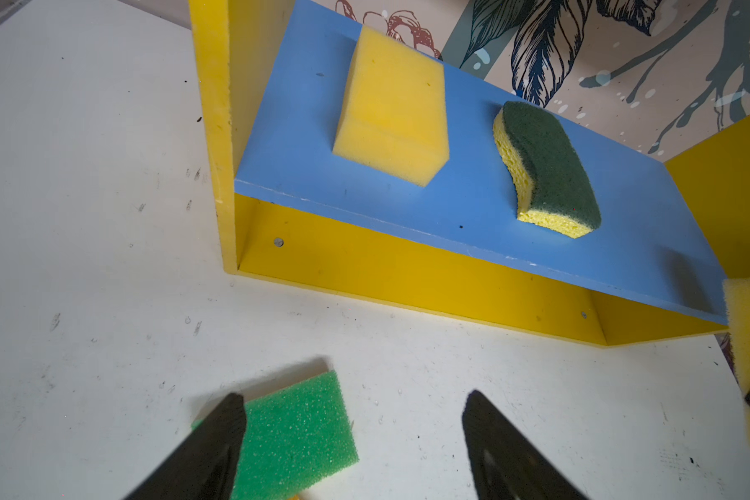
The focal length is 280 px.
To pass between the green sponge at (299, 439) and the green-topped sponge at (539, 156) without going around either, which side of the green-topped sponge at (539, 156) should the fingers skim past, right or left? -> left
Supposing the image were spun a quarter turn four times, would the green-topped sponge at (539, 156) lie to the left or right of the green sponge at (299, 439)? -> right
